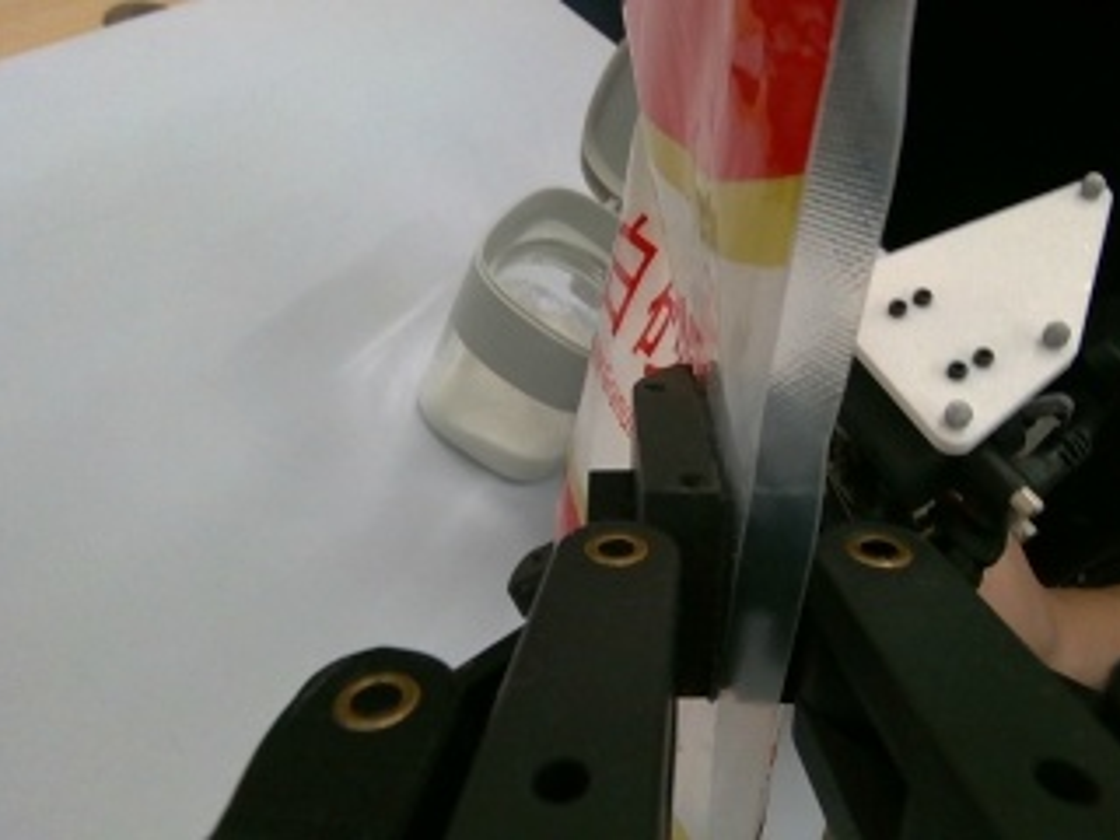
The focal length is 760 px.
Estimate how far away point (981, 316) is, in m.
0.175
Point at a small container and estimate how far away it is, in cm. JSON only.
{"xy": [505, 372], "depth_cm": 28.6}
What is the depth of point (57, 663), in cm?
24.5
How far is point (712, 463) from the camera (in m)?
0.088
